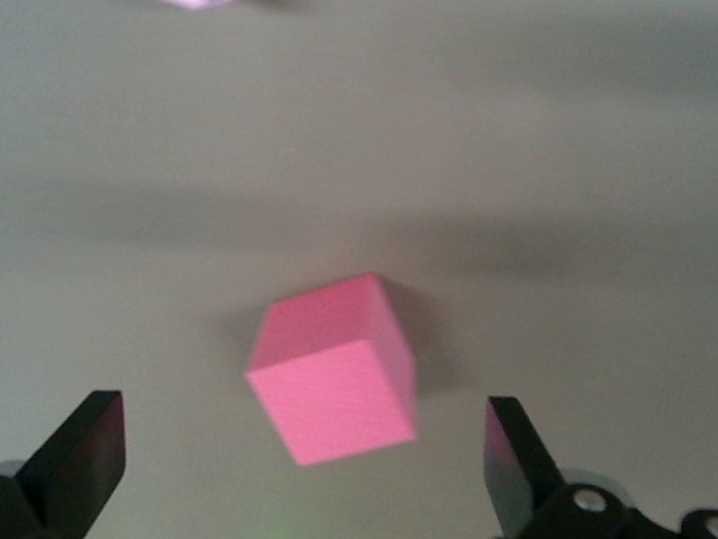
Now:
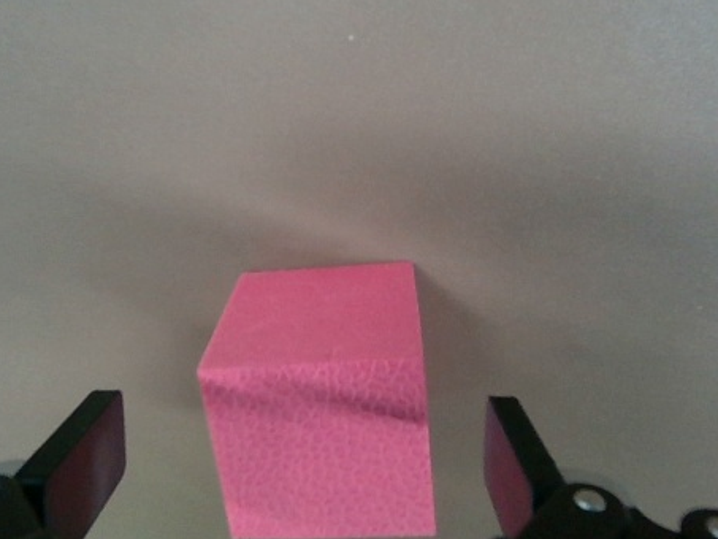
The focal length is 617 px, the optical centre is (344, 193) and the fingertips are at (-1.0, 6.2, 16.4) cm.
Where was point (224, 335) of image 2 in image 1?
[259, 349]
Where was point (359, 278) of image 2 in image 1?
[340, 292]
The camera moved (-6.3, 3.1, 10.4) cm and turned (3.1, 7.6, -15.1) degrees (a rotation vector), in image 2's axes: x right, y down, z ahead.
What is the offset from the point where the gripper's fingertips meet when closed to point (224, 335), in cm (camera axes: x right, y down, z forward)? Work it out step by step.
In image 1: (259, 349)
Lens distortion: small
With the camera's turn undone = (259, 349) rotated by (-3.1, -7.6, 15.1) degrees = (128, 350)
Disparity in x = 128 - 224 = -96 px
Pixels from centre = 128 - 344 = -216 px
Depth = (focal length × move right - pixels from centre × move ahead) / disparity = (617 × (-6.3) - (-216) × 10.4) / (-96) = (-3887.1 - (-2246.4)) / (-96) = -1640.7 / (-96) = 17.1 cm
Right of the camera = (x - centre x) × depth / focal length = (224 - 344) × 17.1 / 617 = -3.3 cm
Down from the camera = (y - centre y) × depth / focal length = (335 - 193) × 17.1 / 617 = 3.9 cm
From the fingertips = (right, down, depth) - fingertips = (-3.3, 3.9, 17.1) - (-1.0, 6.2, 16.4) = (-2.3, -2.3, 0.7) cm
Between the fingers? no
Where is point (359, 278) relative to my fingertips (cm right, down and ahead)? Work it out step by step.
In image 1: (340, 292)
Lens distortion: small
With the camera's turn undone = (340, 292) rotated by (-3.1, -7.6, 15.1) degrees = (227, 312)
Disparity in x = 227 - 359 = -132 px
Pixels from centre = 227 - 344 = -117 px
Depth = (focal length × move right - pixels from centre × move ahead) / disparity = (617 × (-6.3) - (-117) × 10.4) / (-132) = (-3887.1 - (-1216.8)) / (-132) = -2670.3 / (-132) = 20.2 cm
Right of the camera = (x - centre x) × depth / focal length = (359 - 344) × 20.2 / 617 = 0.5 cm
Down from the camera = (y - centre y) × depth / focal length = (278 - 193) × 20.2 / 617 = 2.8 cm
From the fingertips = (right, down, depth) - fingertips = (0.5, 2.8, 20.2) - (-1.0, 6.2, 16.4) = (1.5, -3.4, 3.8) cm
Between the fingers? no
